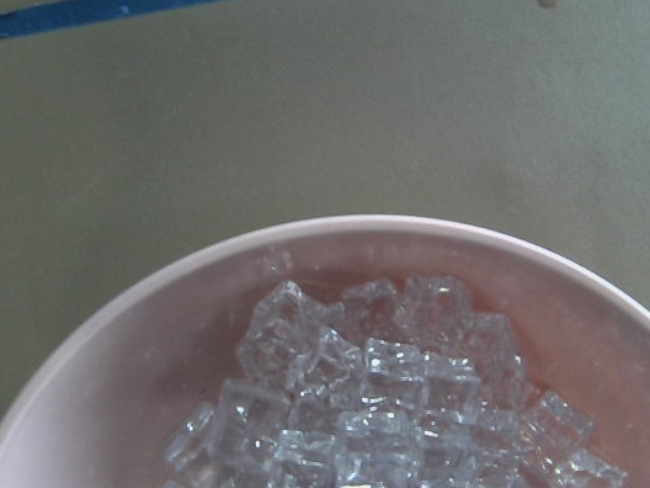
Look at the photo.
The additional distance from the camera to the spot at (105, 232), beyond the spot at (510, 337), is 0.042 metres.
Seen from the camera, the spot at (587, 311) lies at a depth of 0.162 metres.
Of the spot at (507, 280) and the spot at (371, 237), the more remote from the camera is the spot at (507, 280).
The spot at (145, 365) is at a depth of 0.171 metres.
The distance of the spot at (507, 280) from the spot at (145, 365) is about 0.110 metres.
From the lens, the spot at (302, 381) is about 0.186 metres away.
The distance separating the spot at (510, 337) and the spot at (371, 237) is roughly 0.075 metres.
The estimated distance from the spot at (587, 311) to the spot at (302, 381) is 0.091 metres.
